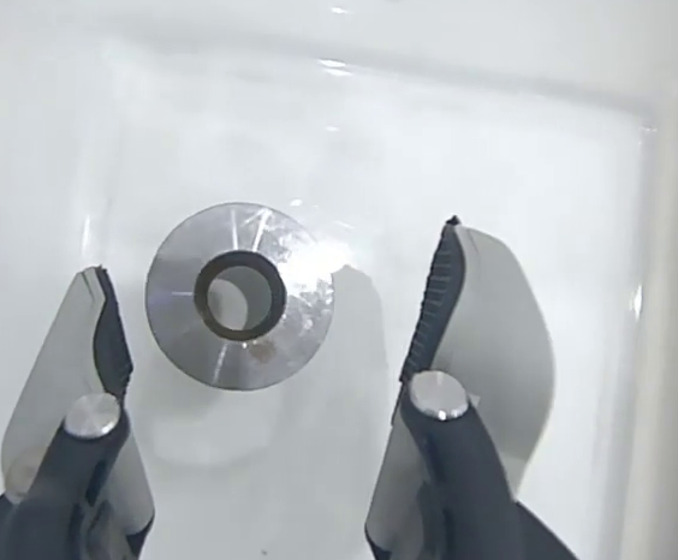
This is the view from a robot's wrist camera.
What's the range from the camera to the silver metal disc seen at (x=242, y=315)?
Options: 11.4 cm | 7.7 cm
11.4 cm
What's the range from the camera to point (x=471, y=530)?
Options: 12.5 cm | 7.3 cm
7.3 cm
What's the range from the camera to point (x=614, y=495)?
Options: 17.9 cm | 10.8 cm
17.9 cm
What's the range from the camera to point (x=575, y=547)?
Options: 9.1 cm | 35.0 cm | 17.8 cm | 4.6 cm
17.8 cm
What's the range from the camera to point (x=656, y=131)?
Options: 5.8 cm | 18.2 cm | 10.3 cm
18.2 cm
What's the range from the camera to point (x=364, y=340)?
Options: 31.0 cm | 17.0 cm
17.0 cm
